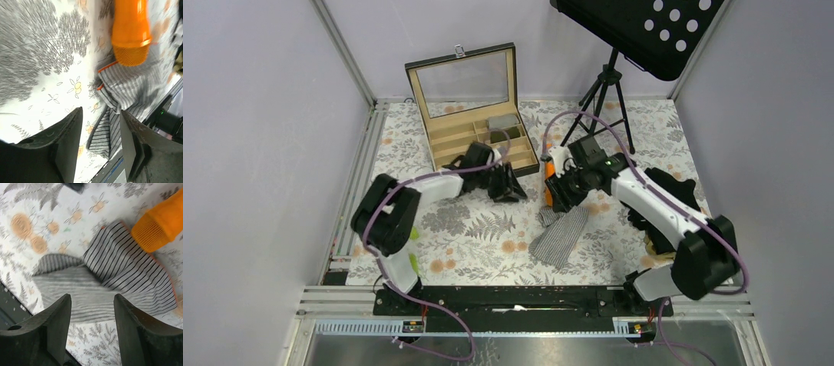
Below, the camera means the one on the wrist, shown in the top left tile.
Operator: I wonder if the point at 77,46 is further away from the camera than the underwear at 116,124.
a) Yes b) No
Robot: b
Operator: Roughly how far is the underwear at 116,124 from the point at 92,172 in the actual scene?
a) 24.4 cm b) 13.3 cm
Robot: b
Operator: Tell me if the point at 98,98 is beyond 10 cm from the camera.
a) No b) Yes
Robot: b
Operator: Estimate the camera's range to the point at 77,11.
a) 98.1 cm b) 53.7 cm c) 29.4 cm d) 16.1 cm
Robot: d
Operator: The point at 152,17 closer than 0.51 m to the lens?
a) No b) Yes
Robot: b
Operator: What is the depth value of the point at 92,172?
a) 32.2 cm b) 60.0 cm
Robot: a
